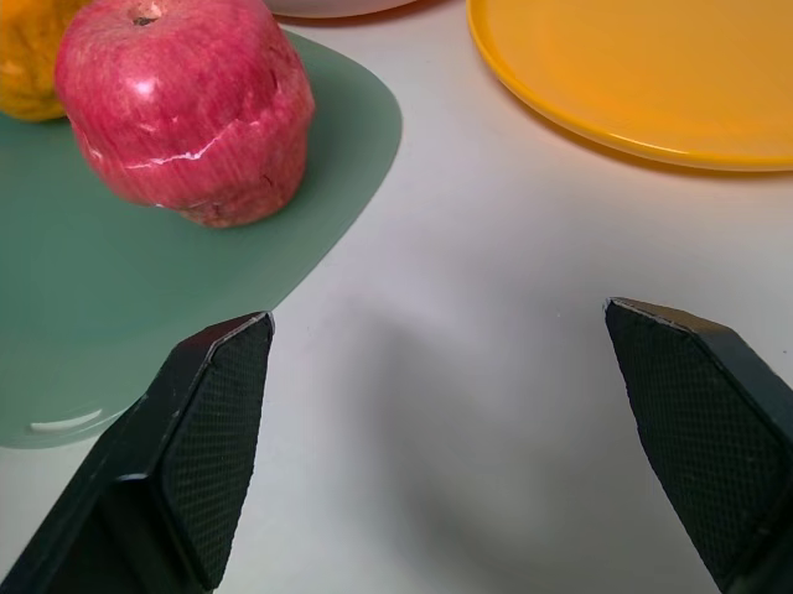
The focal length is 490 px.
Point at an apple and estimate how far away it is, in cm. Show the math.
Pixel: (187, 110)
Opposite edges: (67, 113), (312, 113)
Span in pixels = 312 - 67 = 245 px
Real span ≈ 6.9 cm
Distance = focal length × real span / span in pixels = 490 × 6.9 / 245 = 13.8 cm
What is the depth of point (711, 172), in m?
0.17
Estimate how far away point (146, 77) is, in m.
0.13
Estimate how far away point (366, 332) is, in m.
0.16
